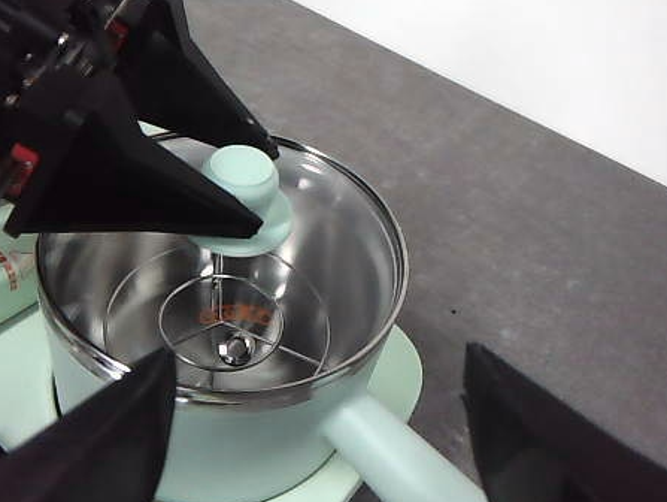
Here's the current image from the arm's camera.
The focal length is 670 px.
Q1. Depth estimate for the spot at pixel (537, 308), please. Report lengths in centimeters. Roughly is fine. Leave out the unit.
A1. 51

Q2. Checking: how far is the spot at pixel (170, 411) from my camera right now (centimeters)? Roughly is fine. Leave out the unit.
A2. 12

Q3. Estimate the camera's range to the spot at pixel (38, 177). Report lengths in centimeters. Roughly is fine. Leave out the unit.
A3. 21

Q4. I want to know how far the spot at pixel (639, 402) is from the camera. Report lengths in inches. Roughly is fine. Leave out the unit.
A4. 18

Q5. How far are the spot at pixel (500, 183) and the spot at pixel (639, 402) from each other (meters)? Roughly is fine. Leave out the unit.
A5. 0.23

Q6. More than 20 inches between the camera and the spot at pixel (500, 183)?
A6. yep

